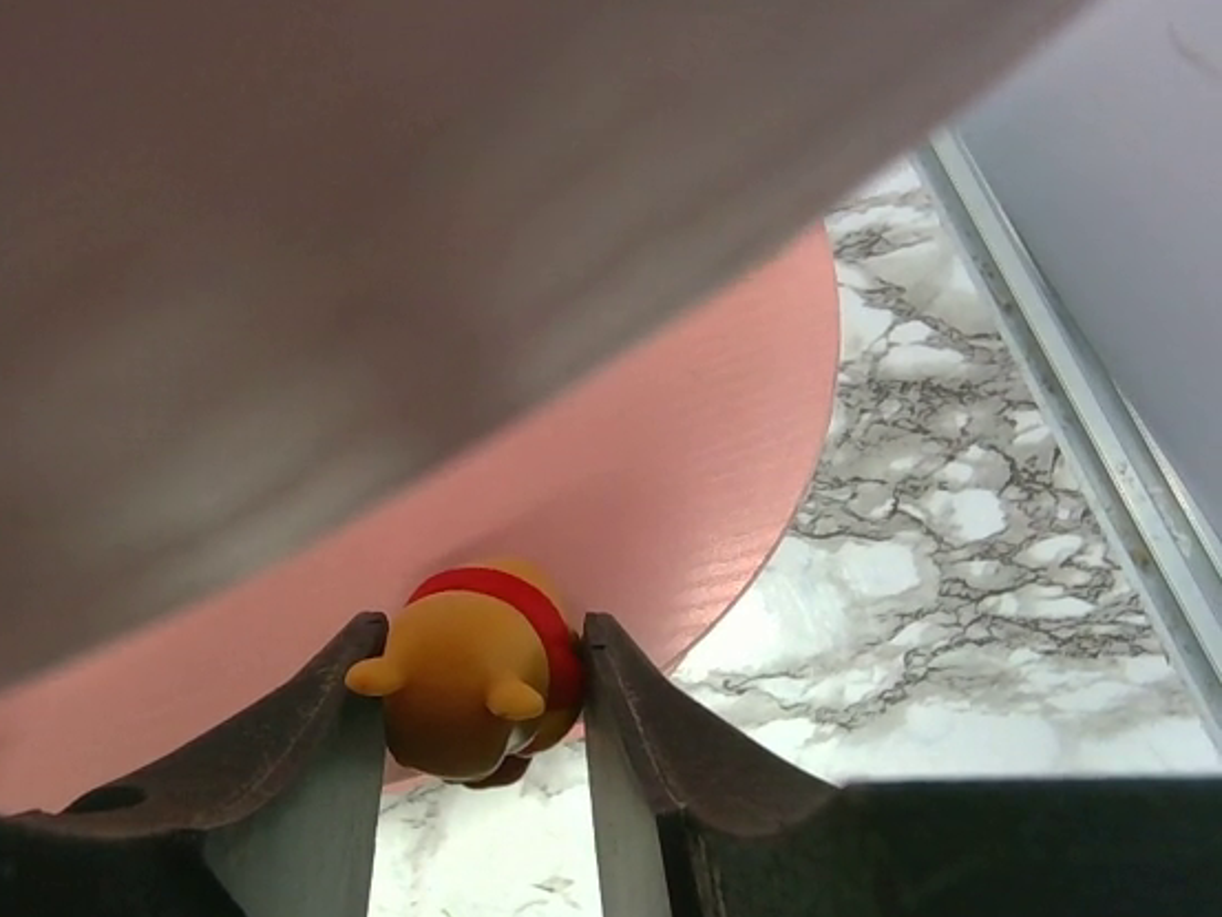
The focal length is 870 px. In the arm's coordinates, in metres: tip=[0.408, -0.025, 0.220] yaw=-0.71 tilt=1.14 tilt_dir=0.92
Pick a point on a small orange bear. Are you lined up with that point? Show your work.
Small orange bear: pixel (478, 675)
Where the gripper would land if lowered vertically: (485, 627)
Gap right in the image ≈ 0.004 m
Gap up in the image ≈ -0.011 m
Image right, in the arm's axes = (cos(yaw), sin(yaw)) = (cos(-0.71), sin(-0.71)) = (0.758, -0.652)
Image up, in the arm's axes = (-sin(yaw), cos(yaw)) = (0.652, 0.758)
Move = gap right × image right + gap up × image up = 0.004 × (0.758, -0.652) + (-0.011) × (0.652, 0.758) = (-0.004, -0.011) m
Target = tip + move = (0.408, -0.025) + (-0.004, -0.011) = (0.404, -0.036) m
Distance to move = √((-0.004)² + (-0.011)²) = 0.012 m
Lined up (within 0.02 m)? 0.012 < 0.02, so yes
